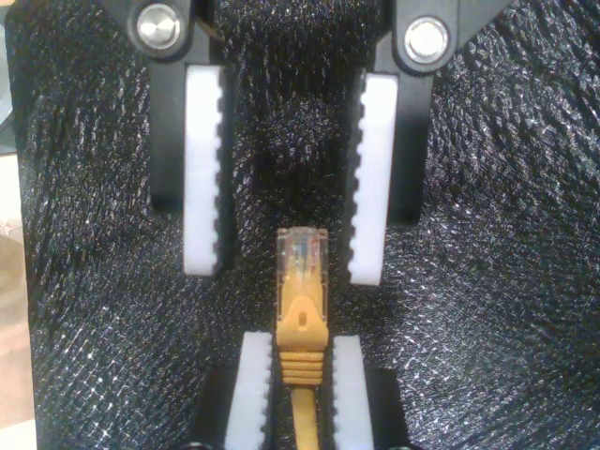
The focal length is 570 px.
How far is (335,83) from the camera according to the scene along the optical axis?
43.1 centimetres

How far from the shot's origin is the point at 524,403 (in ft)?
1.301

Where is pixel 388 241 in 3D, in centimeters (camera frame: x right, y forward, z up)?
(6.0, 41.8, -1.4)

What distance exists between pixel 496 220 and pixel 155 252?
0.827 feet

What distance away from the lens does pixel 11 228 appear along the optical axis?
1.483 ft

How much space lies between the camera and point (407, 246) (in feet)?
1.363

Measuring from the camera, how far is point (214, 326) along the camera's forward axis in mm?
419

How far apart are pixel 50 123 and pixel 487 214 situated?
0.337 meters

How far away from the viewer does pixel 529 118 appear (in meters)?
0.417

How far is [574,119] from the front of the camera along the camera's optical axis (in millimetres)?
414

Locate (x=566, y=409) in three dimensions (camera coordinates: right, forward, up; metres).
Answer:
(0.178, 0.394, -0.128)

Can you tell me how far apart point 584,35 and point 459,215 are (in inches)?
6.23

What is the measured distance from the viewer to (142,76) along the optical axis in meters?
0.437

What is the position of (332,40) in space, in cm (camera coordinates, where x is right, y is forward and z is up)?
(1.9, 43.5, 13.8)

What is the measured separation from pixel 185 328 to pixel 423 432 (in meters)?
0.185

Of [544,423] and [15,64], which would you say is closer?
[544,423]

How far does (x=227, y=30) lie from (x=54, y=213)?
193 mm

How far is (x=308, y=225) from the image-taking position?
421 millimetres

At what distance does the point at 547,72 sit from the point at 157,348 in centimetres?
34.9
